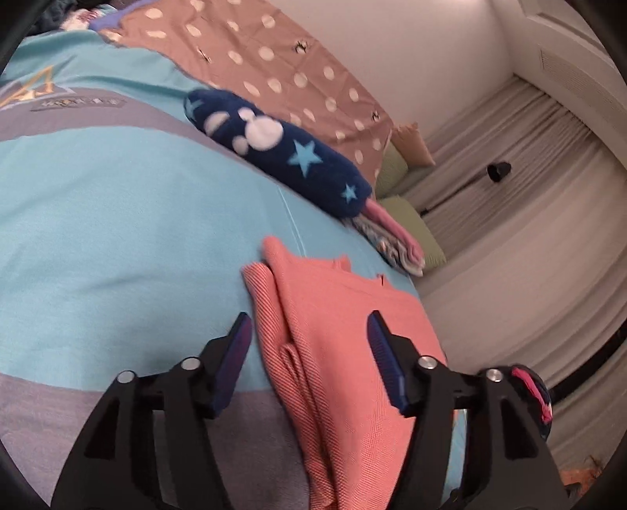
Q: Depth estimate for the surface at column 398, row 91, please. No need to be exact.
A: 1.18 m
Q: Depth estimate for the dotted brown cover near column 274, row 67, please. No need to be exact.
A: 0.74 m
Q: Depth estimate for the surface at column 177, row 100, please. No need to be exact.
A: 0.34 m
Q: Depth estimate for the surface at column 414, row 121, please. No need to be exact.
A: 1.41 m
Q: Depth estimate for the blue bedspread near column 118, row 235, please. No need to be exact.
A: 0.11 m
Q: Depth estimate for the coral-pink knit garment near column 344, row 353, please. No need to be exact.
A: 0.17 m
